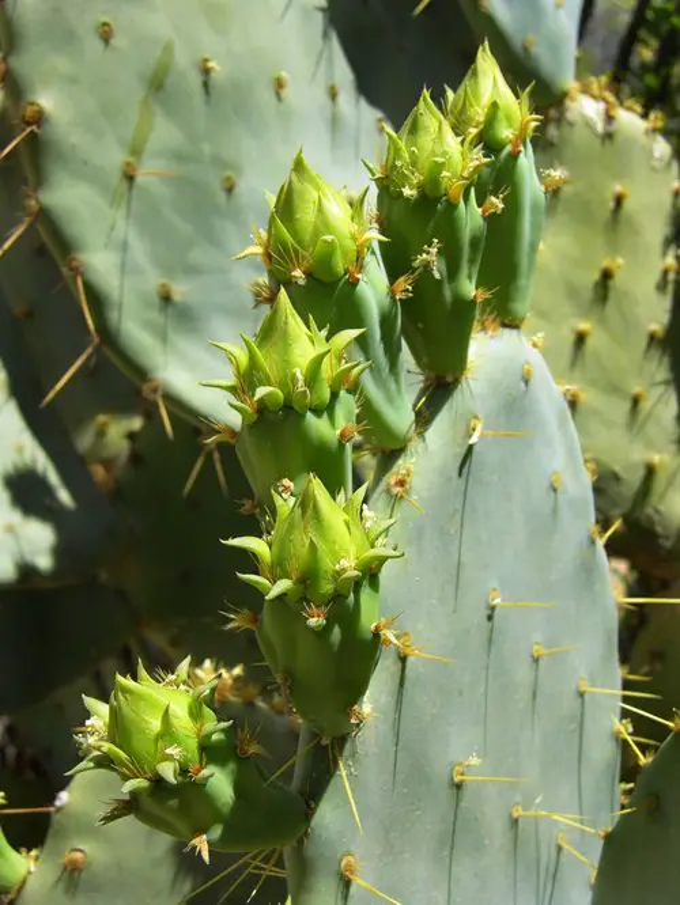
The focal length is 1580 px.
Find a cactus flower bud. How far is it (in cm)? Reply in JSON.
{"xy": [321, 602], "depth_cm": 37.2}
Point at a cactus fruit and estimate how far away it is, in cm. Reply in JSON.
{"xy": [340, 290], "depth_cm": 41.0}
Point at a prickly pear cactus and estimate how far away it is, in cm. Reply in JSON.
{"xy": [187, 767], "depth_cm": 36.4}
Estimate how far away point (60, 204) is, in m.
0.511
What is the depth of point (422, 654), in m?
0.427
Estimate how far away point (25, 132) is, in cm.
50.6
